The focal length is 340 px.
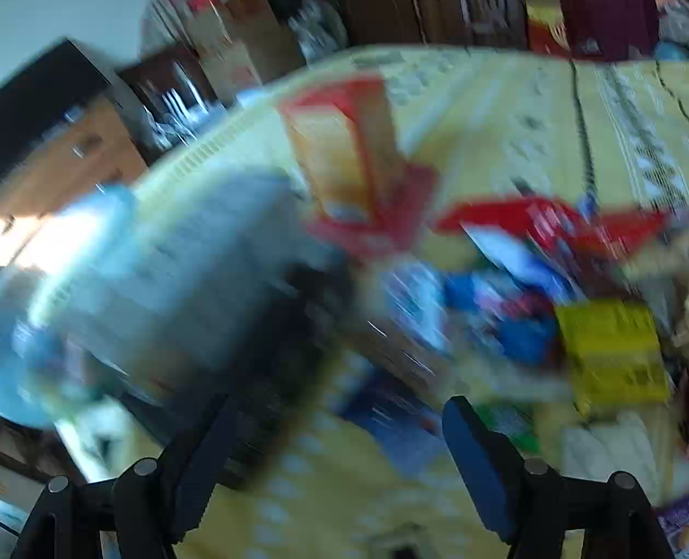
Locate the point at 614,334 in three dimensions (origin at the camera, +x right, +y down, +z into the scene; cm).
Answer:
(17.0, 3.0, 15.8)

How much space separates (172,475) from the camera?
0.062 m

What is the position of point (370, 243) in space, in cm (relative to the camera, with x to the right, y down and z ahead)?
(2.4, -3.3, 30.7)

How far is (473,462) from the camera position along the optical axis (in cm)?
7.7

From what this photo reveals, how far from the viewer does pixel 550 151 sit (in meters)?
0.369

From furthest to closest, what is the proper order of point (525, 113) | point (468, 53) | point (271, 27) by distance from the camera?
point (271, 27), point (468, 53), point (525, 113)

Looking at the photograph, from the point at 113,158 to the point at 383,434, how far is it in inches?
52.08

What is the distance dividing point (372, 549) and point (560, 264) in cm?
21.5

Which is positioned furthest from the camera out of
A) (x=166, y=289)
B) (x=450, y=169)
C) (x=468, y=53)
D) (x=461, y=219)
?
(x=468, y=53)

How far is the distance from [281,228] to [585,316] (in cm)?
20.4

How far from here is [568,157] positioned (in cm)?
35.4

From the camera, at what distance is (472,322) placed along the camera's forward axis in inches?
8.26

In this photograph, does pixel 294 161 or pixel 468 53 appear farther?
pixel 468 53

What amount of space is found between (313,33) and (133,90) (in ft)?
3.430

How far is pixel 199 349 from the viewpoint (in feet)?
0.533

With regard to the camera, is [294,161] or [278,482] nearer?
[278,482]

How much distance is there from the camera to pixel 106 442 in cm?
21.2

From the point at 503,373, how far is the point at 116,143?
1.369m

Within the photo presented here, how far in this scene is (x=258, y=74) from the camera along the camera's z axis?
4.409ft

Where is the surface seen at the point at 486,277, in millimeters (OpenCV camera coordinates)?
(95, -3, 210)

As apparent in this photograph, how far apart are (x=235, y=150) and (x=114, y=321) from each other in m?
0.549

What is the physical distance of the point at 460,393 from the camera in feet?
0.670

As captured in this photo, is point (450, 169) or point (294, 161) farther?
point (294, 161)
